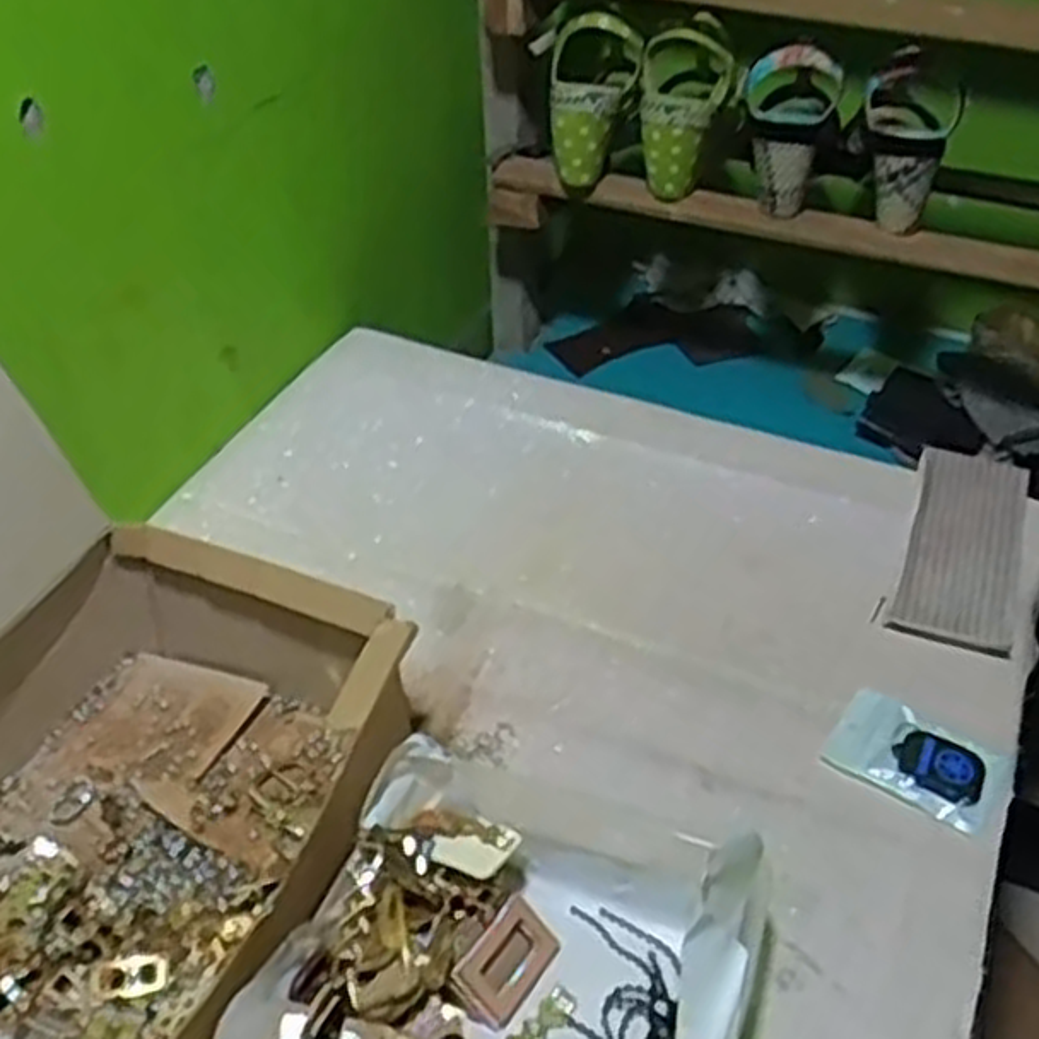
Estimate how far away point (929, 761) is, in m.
0.69
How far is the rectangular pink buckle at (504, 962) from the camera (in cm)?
57.6
